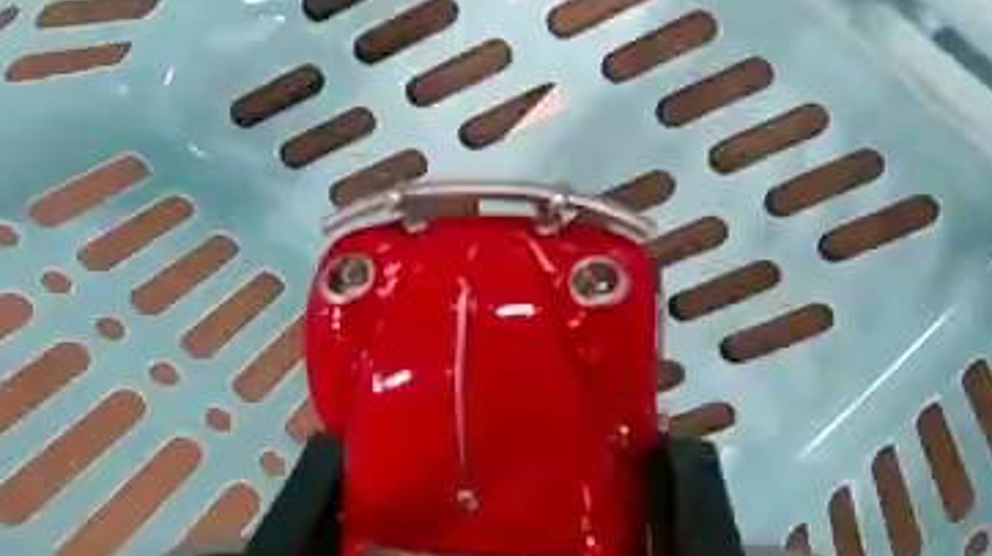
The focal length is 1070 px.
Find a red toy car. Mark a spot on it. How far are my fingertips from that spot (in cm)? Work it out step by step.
Where the fingertips would meet: at (518, 488), depth ≈ 15.6 cm
Red toy car: at (480, 319), depth ≈ 13.1 cm
Forward = object depth − fingertip depth = 13.1 − 15.6 = -2.5 cm
Right of the fingertips ≈ -0.3 cm
Down from the fingertips ≈ -2.9 cm
Distance = √(forward² + right² + down²) = √((-2.5)² + (-0.3)² + (-2.9)²) = 3.8 cm
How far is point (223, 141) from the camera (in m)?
0.353
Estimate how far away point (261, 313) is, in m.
0.325
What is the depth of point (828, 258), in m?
0.329
